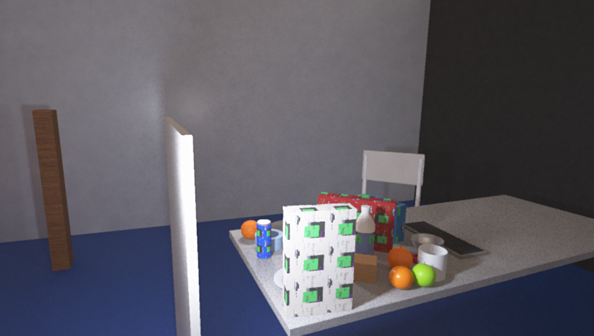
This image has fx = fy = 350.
Can you tell if the bottle located at (x=365, y=232) is more than 1.7 meters away from the camera? Answer: no
How far back from the lens is the box located at (x=318, y=258)? Round it. Answer: 0.9 meters
Camera-to-can located at (x=263, y=239) range? Round it. Answer: 1.2 meters
Please tell me the depth of the spot at (x=385, y=247) as seen from the camera. Round it. Answer: 1.3 meters
Can you measure the keyboard located at (x=450, y=240) to the box located at (x=318, y=258)? Round it. Answer: 0.8 meters
How far is the spot at (x=76, y=284) from where the picture was taken? Round it. Answer: 2.3 meters
Estimate depth: the keyboard located at (x=450, y=240). Round it. Answer: 1.4 meters
With the spot at (x=287, y=312) as zero, what's the depth of the spot at (x=363, y=232)? Round it. Answer: 0.3 meters
